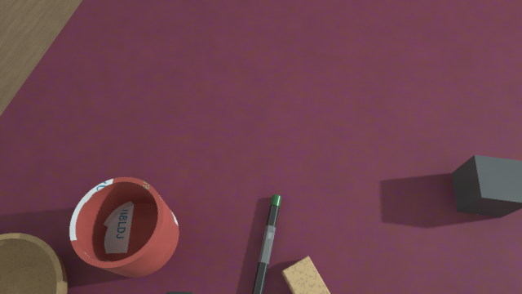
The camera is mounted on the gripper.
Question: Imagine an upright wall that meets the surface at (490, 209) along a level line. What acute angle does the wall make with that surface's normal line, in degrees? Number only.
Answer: 90

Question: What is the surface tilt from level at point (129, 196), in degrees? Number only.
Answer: 90

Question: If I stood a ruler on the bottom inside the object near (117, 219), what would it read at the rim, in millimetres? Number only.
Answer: 57

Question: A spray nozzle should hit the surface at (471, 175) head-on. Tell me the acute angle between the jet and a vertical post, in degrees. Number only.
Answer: 90

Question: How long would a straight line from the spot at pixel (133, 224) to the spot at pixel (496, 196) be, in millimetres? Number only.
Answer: 348

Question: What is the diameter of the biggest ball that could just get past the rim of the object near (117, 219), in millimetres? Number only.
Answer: 68

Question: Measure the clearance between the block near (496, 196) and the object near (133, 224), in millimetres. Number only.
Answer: 287

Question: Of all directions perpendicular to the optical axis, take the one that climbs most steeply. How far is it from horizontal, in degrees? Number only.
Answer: 28

